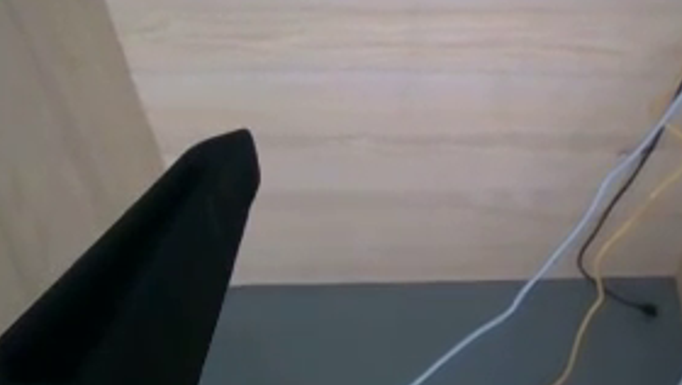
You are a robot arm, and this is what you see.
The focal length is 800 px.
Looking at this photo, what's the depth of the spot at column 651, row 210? 3.8 ft
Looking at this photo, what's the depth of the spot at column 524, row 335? 4.1 ft
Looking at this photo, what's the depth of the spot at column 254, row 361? 4.2 ft
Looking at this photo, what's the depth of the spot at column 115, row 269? 0.4 ft
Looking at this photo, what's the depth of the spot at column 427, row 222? 4.0 ft
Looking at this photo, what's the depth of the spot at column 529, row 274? 4.3 ft
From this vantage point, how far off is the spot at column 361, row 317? 4.3 ft
